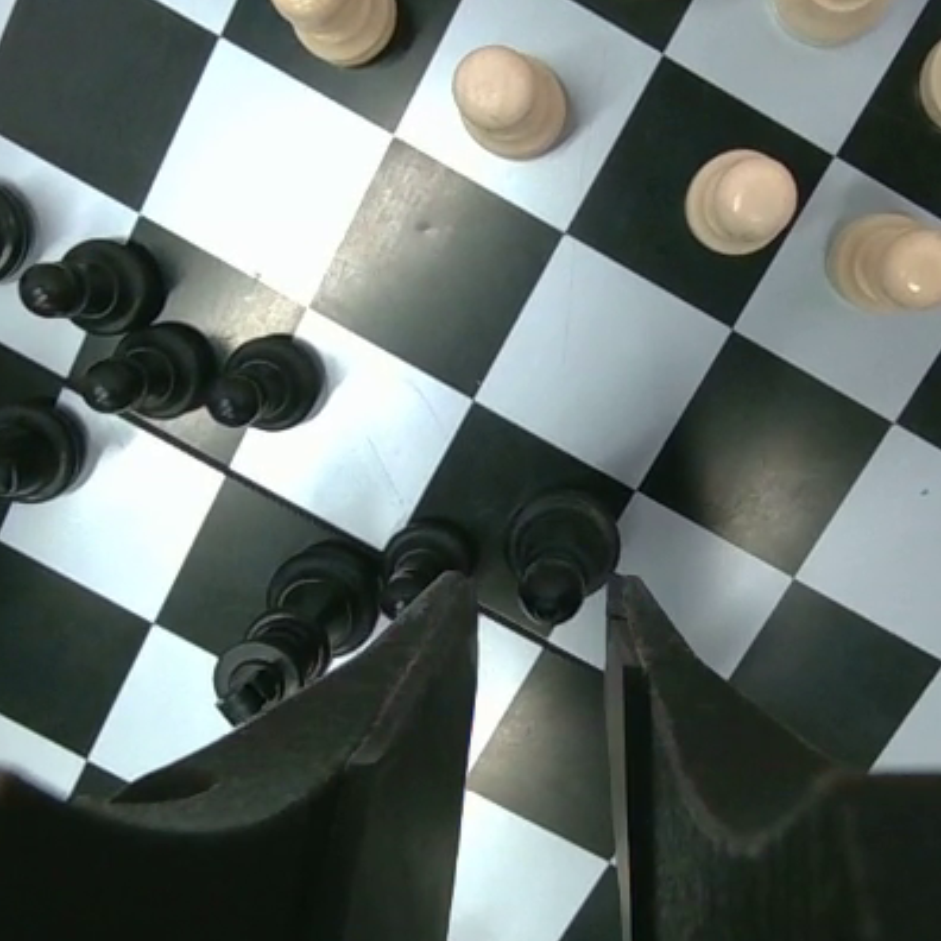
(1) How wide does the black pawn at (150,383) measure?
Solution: Approx. 14 mm.
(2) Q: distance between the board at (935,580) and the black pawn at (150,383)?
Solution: Approx. 136 mm.
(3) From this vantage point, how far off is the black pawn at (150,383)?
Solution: Approx. 165 mm.
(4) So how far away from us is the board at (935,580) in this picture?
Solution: Approx. 177 mm.
